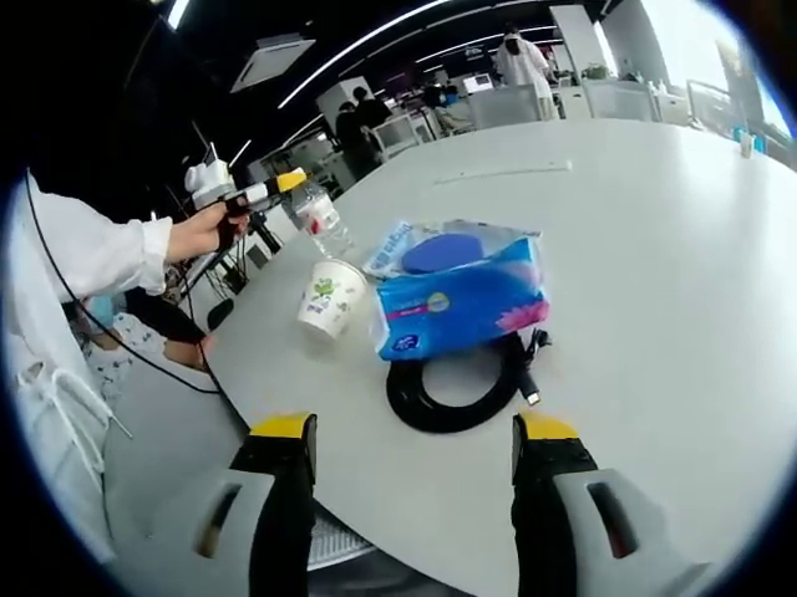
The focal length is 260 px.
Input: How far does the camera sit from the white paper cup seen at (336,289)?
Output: Approximately 0.274 m.
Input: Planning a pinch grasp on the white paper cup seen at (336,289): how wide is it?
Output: Approximately 0.056 m.
